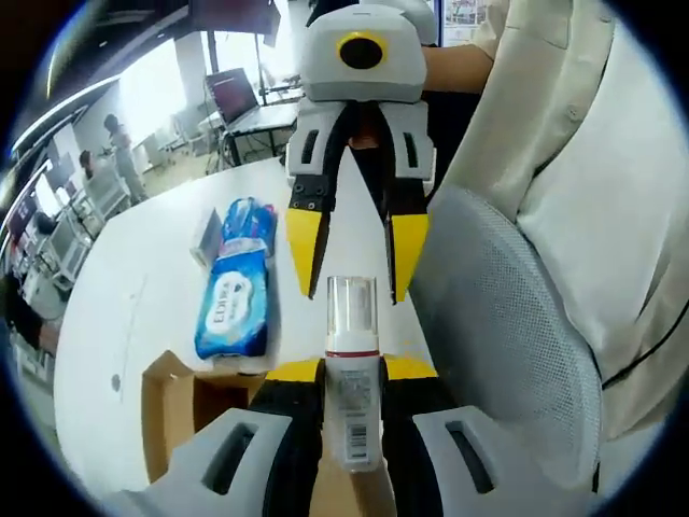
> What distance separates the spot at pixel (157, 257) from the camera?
Depth: 16.3 inches.
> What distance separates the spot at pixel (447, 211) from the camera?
Depth: 11.9 inches.
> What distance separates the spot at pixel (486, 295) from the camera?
Depth: 10.2 inches.
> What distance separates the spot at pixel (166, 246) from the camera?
Depth: 17.2 inches.
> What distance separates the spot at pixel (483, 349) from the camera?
Depth: 10.0 inches.
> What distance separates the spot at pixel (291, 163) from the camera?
Depth: 4.9 inches.
